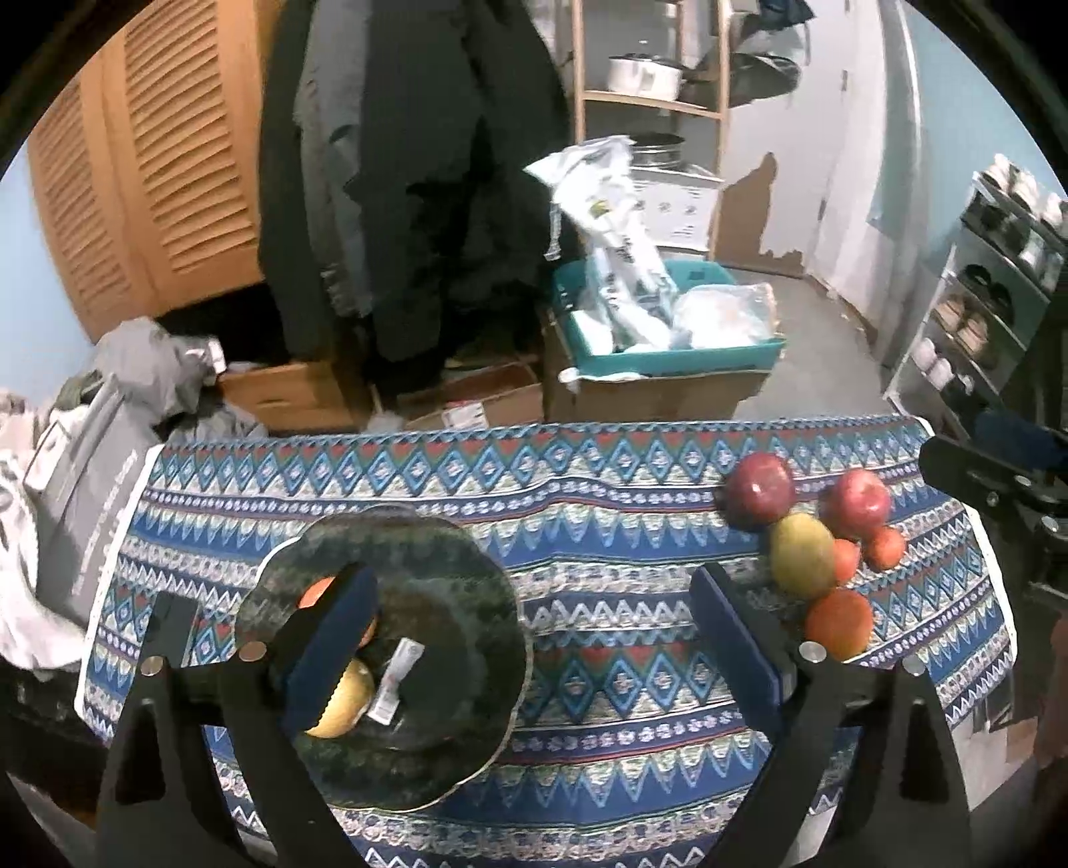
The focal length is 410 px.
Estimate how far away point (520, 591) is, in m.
0.31
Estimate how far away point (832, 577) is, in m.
0.27
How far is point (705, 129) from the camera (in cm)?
70.8
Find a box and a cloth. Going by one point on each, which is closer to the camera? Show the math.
Box: at (494, 396), depth ~ 76.3 cm
Cloth: at (632, 754), depth ~ 21.8 cm
Compare the depths: 21.8 < 76.3
Closer: cloth
